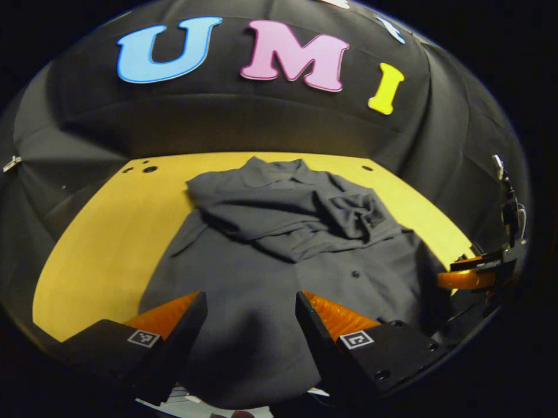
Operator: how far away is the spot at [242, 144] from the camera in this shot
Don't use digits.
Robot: twenty-five inches
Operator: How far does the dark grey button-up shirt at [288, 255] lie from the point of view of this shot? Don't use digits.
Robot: ten inches
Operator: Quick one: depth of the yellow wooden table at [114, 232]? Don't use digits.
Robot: ten inches
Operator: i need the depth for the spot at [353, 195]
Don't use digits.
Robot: fourteen inches
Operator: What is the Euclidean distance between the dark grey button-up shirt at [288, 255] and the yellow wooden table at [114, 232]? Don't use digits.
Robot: thirteen inches
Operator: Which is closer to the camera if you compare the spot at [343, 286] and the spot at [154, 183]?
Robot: the spot at [343, 286]
